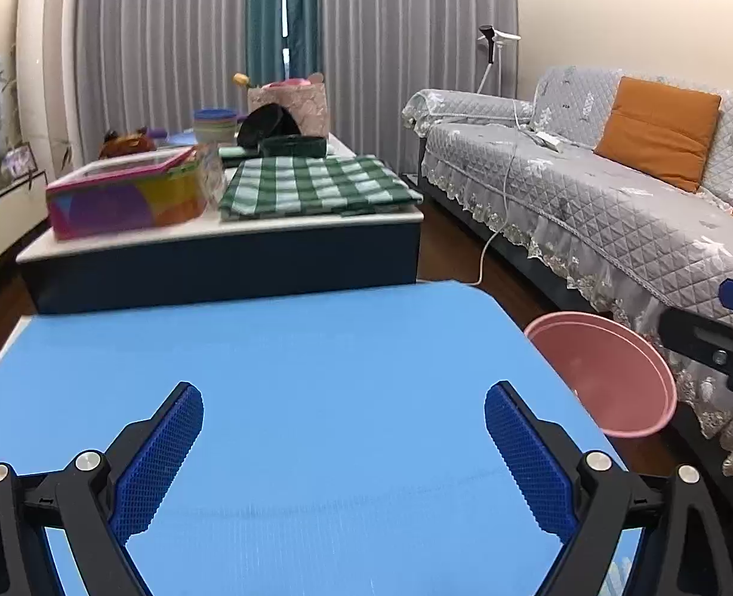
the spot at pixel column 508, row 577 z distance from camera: 0.6 feet
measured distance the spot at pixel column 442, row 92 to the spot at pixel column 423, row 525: 6.2 feet
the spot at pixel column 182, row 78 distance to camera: 5.5 feet
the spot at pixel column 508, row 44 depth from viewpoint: 6.2 feet
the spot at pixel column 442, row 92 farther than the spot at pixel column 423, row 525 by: 4.6 feet
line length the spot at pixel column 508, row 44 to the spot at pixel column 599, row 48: 2.6 feet
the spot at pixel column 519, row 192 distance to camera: 3.4 feet
